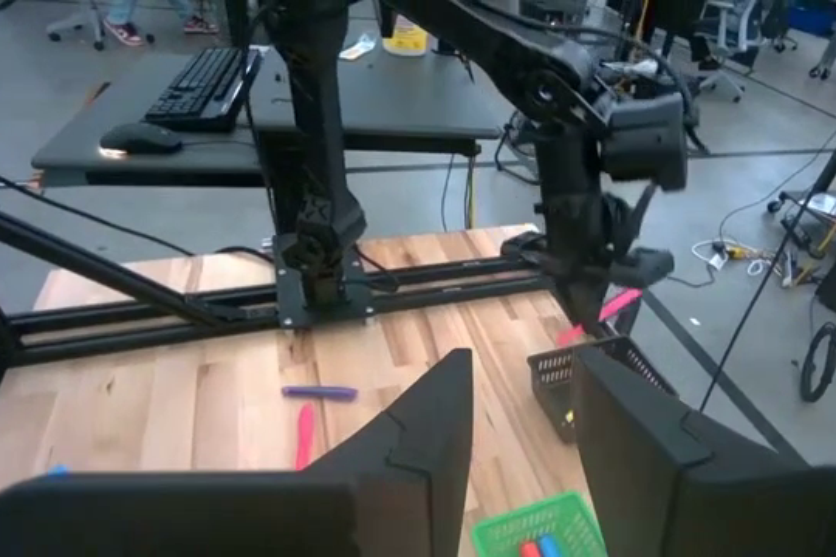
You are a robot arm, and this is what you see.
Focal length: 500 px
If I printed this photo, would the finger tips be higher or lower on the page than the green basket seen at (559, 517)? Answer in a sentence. The finger tips are higher in the photo.
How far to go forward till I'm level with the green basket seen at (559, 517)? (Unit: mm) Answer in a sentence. Counting only the direction the gripper points, the green basket seen at (559, 517) is ahead of the jaw tips by 279 mm.
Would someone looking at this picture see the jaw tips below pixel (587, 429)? No.
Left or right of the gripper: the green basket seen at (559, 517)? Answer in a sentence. With the gripper as reference, the green basket seen at (559, 517) sits to the right.
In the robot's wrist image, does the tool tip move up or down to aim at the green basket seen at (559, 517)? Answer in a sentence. To aim directly at the green basket seen at (559, 517), the end effector must shift, in its own camera frame, down.
